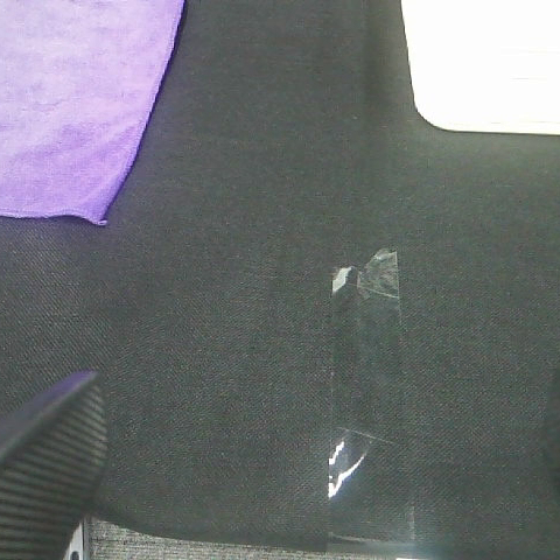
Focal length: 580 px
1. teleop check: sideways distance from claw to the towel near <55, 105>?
Roughly 20.4 centimeters left for the towel near <55, 105>.
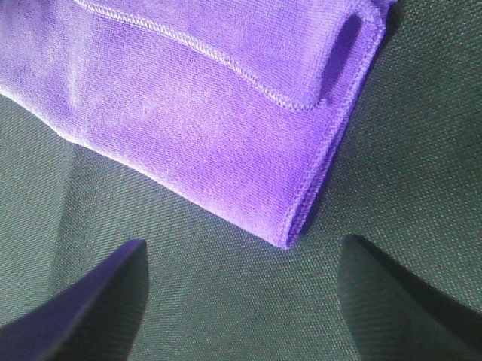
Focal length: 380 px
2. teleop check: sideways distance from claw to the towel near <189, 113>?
Roughly 2.8 centimeters left for the towel near <189, 113>.
